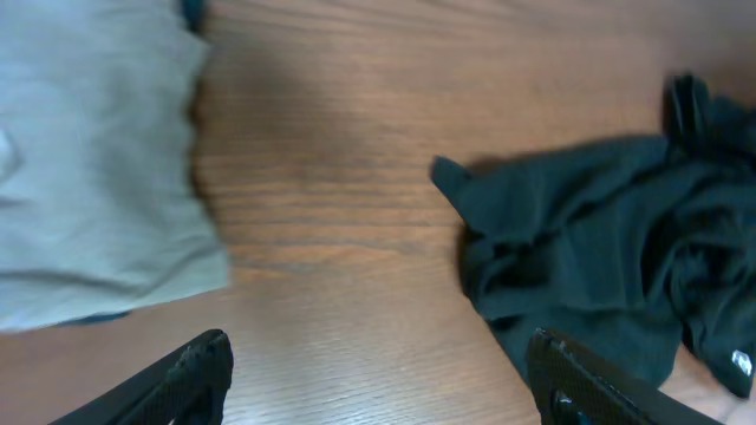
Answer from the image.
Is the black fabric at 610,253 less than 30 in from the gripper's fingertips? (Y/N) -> Y.
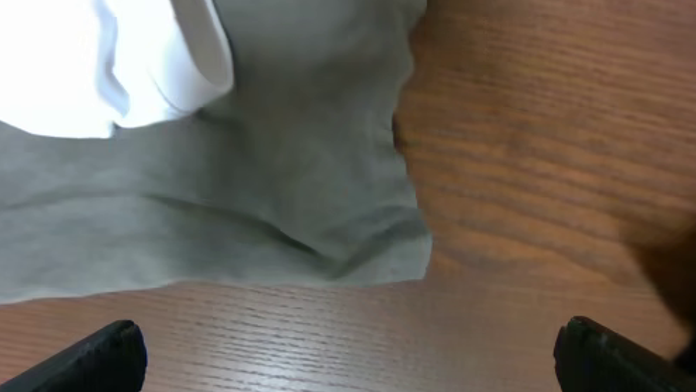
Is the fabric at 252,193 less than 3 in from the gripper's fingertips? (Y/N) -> N.
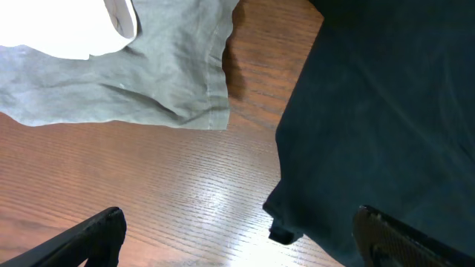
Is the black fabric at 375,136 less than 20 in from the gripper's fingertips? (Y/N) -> Y.
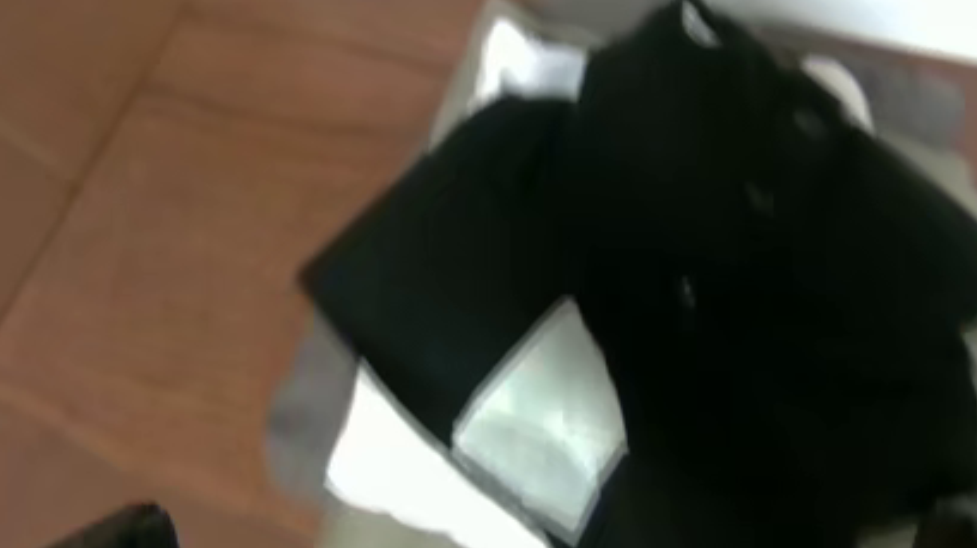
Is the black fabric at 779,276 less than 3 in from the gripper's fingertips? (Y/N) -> N.
